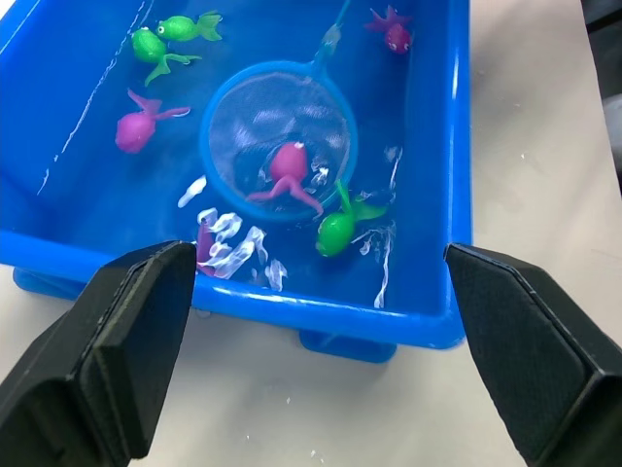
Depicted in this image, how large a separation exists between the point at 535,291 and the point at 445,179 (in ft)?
0.242

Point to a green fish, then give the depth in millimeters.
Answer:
[343,225], 173 millimeters

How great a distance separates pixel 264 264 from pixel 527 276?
124mm

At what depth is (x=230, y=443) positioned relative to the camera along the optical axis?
0.162m

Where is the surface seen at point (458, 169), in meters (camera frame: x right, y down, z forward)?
(0.053, -0.022, 0.135)

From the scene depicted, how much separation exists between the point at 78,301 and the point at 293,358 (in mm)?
126

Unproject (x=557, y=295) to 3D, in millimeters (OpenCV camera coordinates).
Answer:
(43, 11, 66)

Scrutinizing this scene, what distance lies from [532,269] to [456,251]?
0.077 feet

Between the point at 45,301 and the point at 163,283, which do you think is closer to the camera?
the point at 163,283

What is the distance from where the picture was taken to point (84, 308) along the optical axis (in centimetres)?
6.2

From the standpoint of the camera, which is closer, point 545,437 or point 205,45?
point 545,437

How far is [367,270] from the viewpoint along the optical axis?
0.178 meters

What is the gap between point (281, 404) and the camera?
0.169 meters

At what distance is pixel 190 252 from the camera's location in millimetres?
94

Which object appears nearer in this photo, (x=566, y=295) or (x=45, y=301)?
(x=566, y=295)

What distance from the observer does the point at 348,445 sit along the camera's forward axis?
0.541 ft

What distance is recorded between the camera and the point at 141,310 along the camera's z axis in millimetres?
63

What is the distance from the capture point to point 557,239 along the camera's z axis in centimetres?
22.3
